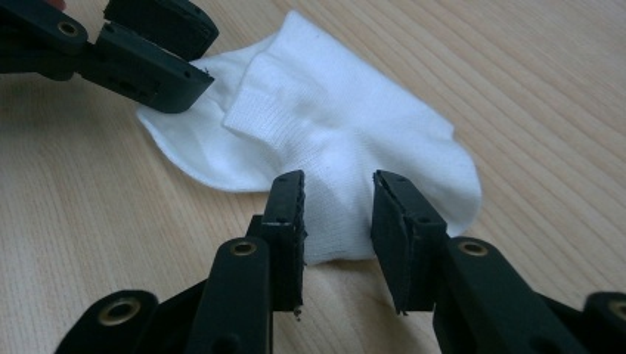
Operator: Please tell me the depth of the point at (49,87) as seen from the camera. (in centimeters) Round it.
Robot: about 15 centimeters
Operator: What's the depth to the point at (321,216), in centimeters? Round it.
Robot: about 9 centimeters
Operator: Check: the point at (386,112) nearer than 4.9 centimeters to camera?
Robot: no
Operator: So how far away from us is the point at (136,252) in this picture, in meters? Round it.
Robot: about 0.12 meters
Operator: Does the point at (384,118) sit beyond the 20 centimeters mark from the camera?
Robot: no
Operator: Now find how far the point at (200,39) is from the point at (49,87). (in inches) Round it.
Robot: about 3 inches
